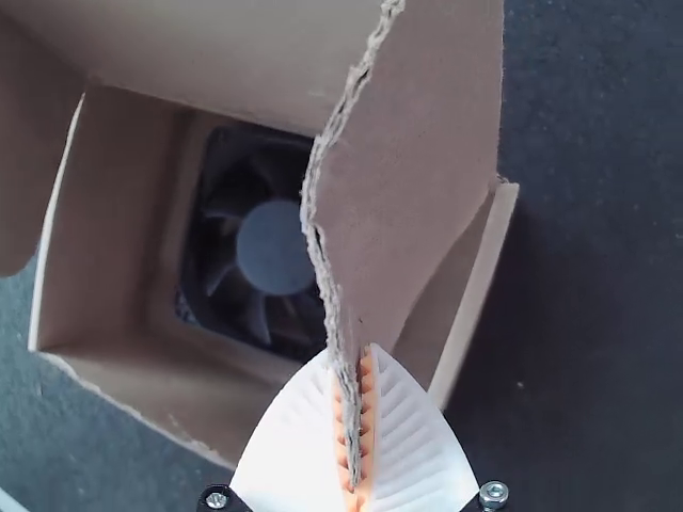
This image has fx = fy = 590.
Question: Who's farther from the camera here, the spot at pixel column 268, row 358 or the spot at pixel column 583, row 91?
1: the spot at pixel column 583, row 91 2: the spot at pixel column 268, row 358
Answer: 2: the spot at pixel column 268, row 358

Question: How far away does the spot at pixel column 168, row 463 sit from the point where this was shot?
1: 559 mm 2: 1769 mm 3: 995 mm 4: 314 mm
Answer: 4: 314 mm

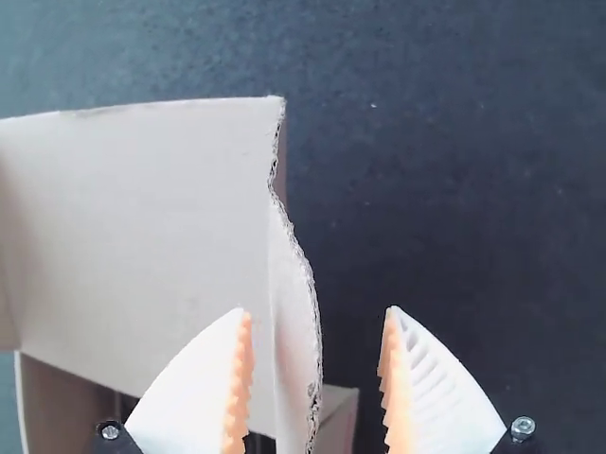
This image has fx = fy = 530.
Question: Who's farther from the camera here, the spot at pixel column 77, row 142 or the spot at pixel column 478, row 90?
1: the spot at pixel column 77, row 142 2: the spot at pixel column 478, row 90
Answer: 2: the spot at pixel column 478, row 90

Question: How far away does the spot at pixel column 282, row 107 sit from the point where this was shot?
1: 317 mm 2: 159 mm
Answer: 2: 159 mm

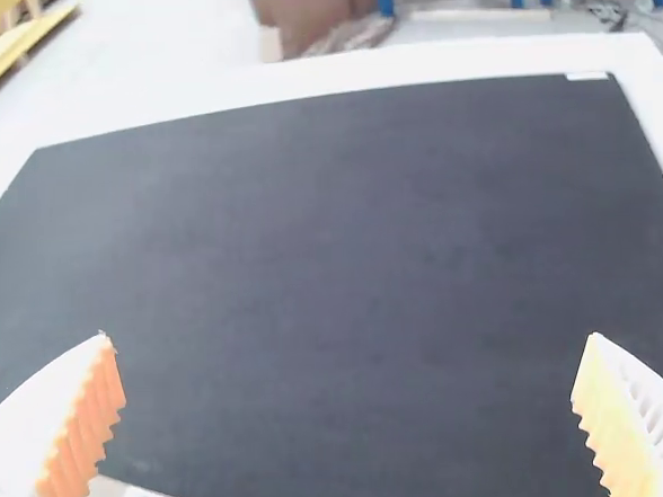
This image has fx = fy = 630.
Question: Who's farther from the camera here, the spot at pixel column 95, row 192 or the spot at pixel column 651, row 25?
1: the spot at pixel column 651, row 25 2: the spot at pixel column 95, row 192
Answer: 1: the spot at pixel column 651, row 25

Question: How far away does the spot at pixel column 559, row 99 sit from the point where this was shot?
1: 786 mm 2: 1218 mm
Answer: 1: 786 mm

